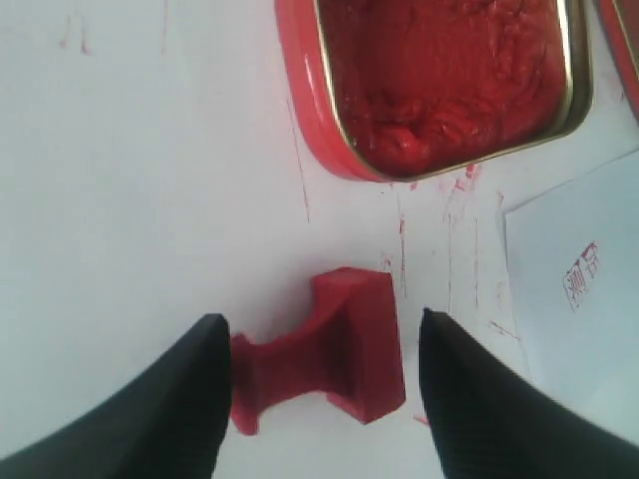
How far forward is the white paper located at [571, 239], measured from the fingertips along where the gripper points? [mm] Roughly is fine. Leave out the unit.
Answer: 115
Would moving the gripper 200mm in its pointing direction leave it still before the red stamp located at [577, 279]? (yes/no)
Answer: no
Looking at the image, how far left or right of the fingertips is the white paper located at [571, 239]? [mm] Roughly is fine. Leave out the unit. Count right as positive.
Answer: +118
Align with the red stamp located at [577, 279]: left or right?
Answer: right
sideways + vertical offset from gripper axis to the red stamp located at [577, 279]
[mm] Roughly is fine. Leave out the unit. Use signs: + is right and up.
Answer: [+122, -39]
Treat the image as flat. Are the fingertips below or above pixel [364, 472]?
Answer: above
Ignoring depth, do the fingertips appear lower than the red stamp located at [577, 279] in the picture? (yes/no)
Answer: yes
